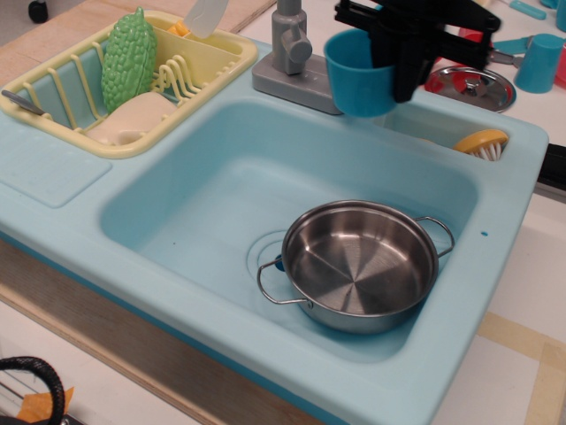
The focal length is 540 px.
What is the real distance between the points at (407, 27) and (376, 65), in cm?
3.0
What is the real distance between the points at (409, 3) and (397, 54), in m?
0.046
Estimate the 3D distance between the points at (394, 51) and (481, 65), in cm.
5.8
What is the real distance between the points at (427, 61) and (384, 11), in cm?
4.0
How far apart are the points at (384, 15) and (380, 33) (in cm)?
1.1
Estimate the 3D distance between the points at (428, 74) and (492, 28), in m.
0.067
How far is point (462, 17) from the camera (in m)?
0.293
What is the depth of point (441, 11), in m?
0.298
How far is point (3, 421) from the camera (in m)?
0.260
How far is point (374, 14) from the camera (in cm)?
33.1
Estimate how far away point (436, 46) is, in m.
0.315
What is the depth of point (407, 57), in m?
0.321
